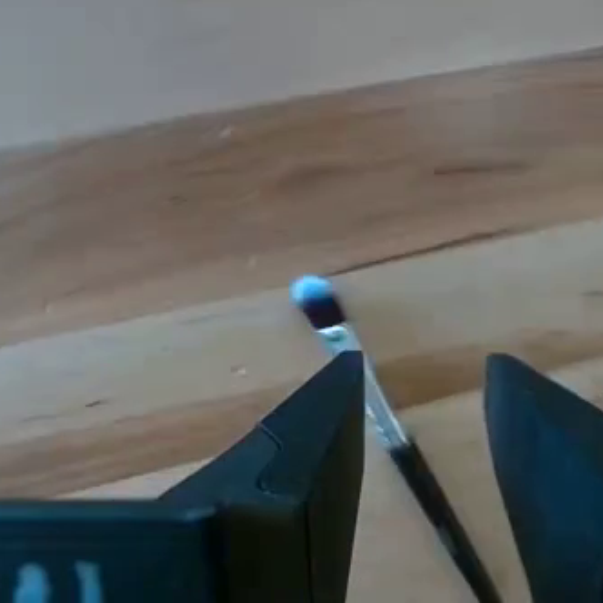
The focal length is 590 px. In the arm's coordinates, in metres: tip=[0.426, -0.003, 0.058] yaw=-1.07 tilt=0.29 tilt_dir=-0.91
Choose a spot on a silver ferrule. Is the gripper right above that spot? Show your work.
Silver ferrule: at (336, 336)
Where the gripper would land: (369, 304)
Offset right in the image ≈ -0.009 m
Offset up in the image ≈ -0.008 m
Image right, in the arm's axes = (cos(yaw), sin(yaw)) = (cos(-1.07), sin(-1.07)) = (0.480, -0.877)
Image up, in the arm's axes = (-sin(yaw), cos(yaw)) = (0.877, 0.480)
Move = offset right · image right + offset up · image up = -0.009 · (0.480, -0.877) + (-0.008) · (0.877, 0.480) = (-0.011, 0.004) m
New position = tip + move = (0.426, -0.003) + (-0.011, 0.004) = (0.415, 0.001) m
Distance to move = √((-0.011)² + 0.004²) = 0.012 m
Lined up (within 0.02 m)? 0.012 < 0.02, so yes
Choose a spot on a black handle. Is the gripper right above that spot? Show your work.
Black handle: at (405, 454)
Where the gripper would land: (369, 304)
Offset right in the image ≈ 0.011 m
Offset up in the image ≈ -0.047 m
Image right, in the arm's axes = (cos(yaw), sin(yaw)) = (cos(-1.07), sin(-1.07)) = (0.480, -0.877)
Image up, in the arm's axes = (-sin(yaw), cos(yaw)) = (0.877, 0.480)
Move = offset right · image right + offset up · image up = 0.011 · (0.480, -0.877) + (-0.047) · (0.877, 0.480) = (-0.036, -0.032) m
New position = tip + move = (0.426, -0.003) + (-0.036, -0.032) = (0.390, -0.035) m
Distance to move = √((-0.036)² + (-0.032)²) = 0.048 m
Lined up (within 0.02 m)? 0.048 ≥ 0.02, so no
